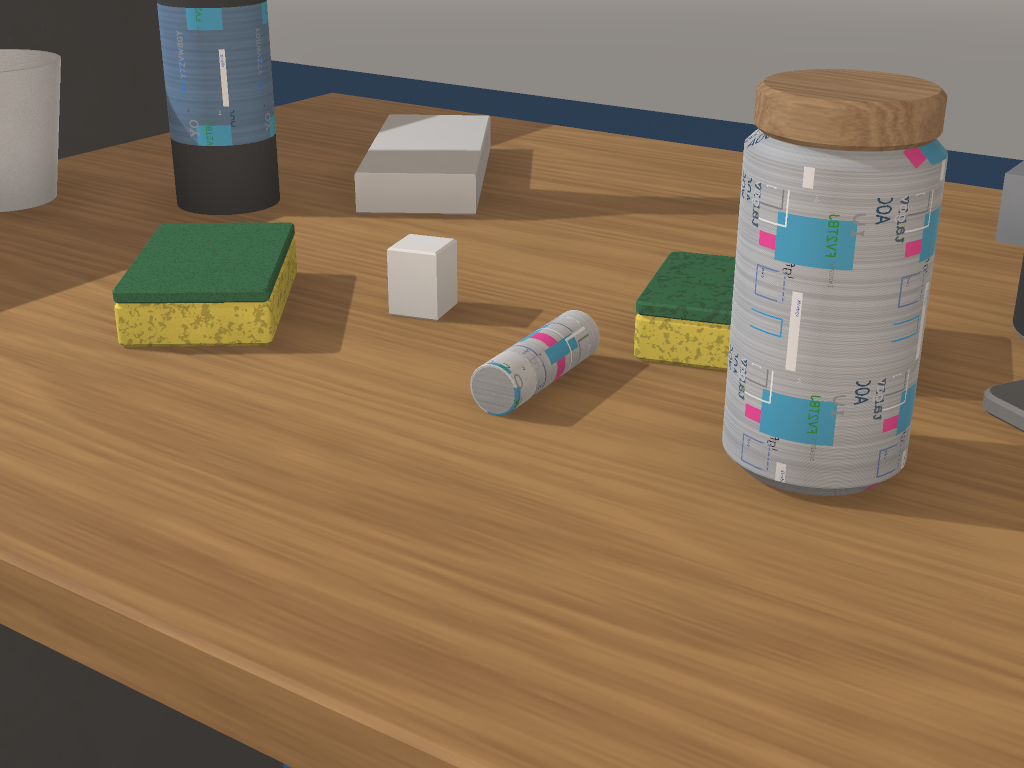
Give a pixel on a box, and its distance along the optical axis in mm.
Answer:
[425, 165], 768 mm

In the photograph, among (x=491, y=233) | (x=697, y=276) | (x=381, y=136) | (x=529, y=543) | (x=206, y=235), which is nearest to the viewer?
(x=529, y=543)

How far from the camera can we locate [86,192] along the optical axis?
0.80m

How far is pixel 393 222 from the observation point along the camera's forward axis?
0.74m

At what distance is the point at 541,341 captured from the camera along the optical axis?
1.714 feet

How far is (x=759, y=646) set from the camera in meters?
0.37

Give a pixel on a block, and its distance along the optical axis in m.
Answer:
(422, 276), 0.594 m

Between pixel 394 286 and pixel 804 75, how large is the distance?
0.23 m

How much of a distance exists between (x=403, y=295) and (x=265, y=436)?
5.24 inches

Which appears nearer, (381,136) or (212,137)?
(212,137)

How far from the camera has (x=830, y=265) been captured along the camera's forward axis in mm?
411

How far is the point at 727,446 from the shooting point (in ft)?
1.52

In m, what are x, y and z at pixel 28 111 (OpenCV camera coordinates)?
(-0.272, -0.153, 0.743)

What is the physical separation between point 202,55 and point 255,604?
16.74 inches

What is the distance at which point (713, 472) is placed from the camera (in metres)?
0.46

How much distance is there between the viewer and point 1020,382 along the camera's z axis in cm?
51.8

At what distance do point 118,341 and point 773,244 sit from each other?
0.29m

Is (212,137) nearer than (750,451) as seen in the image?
No

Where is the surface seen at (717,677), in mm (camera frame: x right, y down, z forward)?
(55, 79, 354)
